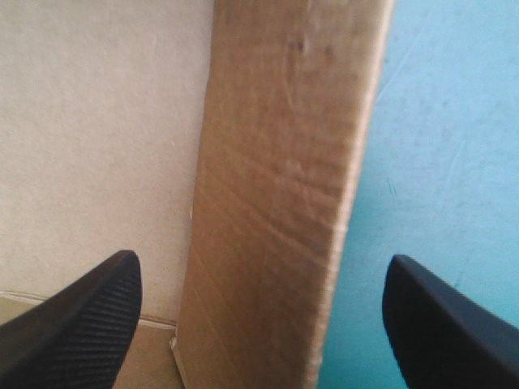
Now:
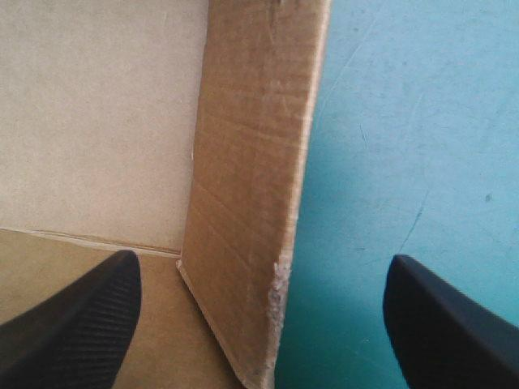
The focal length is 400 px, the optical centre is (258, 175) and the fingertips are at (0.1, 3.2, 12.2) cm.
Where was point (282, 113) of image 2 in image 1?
[303, 211]
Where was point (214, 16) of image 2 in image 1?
[217, 48]
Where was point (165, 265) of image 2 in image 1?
[153, 340]
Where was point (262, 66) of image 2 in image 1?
[275, 135]
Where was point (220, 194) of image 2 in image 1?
[221, 283]
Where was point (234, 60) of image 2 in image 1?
[240, 113]
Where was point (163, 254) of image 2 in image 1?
[150, 324]
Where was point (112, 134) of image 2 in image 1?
[91, 182]
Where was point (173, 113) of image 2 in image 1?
[165, 158]
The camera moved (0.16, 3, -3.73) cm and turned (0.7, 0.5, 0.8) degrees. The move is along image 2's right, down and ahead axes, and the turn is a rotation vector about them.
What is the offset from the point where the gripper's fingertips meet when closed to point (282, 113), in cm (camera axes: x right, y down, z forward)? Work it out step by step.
In image 1: (303, 211)
Lens distortion: small
Without the rotation = (303, 211) rotated by (-0.7, -0.5, -0.8) degrees = (300, 215)
Shift in y = 215 - 113 = 102 px
Pixels from centre = 215 - 175 = 40 px
Depth = (focal length * move down - pixels from centre * move ahead) / shift = (400 * 3 - 40 * (-3.73)) / 102 = (1200 - (-149.2)) / 102 = 1349.2 / 102 = 13.2 cm
Right of the camera = (x - centre x) * depth / focal length = (282 - 258) * 13.2 / 400 = 0.8 cm
Down from the camera = (y - centre y) * depth / focal length = (113 - 175) * 13.2 / 400 = -2.0 cm
Offset = (right, down, depth) - fingertips = (0.8, -2.0, 13.2) - (0.1, 3.2, 12.2) = (0.7, -5.2, 1.0) cm
Would closing now pinch that exact spot? no
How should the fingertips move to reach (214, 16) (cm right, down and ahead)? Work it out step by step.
In image 1: (217, 48)
Lens distortion: small
Without the rotation = (217, 48) rotated by (-0.7, -0.5, -0.8) degrees = (212, 54)
Shift in y = 54 - 16 = 38 px
Pixels from centre = 54 - 175 = -121 px
Depth = (focal length * move down - pixels from centre * move ahead) / shift = (400 * 3 - (-121) * (-3.73)) / 38 = (1200 - 451.33) / 38 = 748.67 / 38 = 19.7 cm
Right of the camera = (x - centre x) * depth / focal length = (214 - 258) * 19.7 / 400 = -2.2 cm
Down from the camera = (y - centre y) * depth / focal length = (16 - 175) * 19.7 / 400 = -7.8 cm
Offset = (right, down, depth) - fingertips = (-2.2, -7.8, 19.7) - (0.1, 3.2, 12.2) = (-2.3, -11.0, 7.5) cm
Would closing now pinch that exact spot? no
